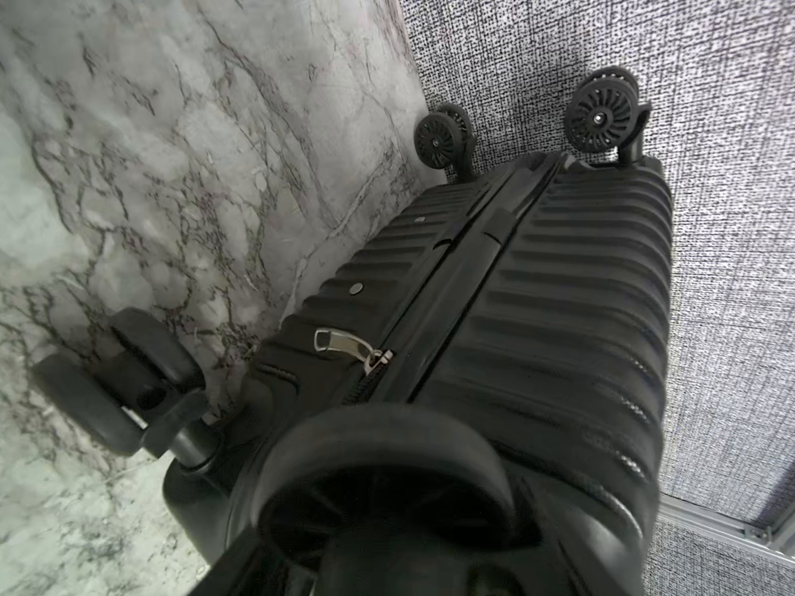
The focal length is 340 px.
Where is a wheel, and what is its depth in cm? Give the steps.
Pixel: (437, 135)
Endpoints: (416, 151), (459, 128)
Size in the image = √((459 - 416)² + (151 - 128)²) = 49 px
Real size ≈ 4.4 cm
Distance from the camera = focal length × real size / size in the image = 340 × 4.4 / 49 = 30.5 cm
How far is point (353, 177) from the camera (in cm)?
29.2
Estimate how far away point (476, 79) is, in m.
0.37
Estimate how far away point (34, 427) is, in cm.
14.9
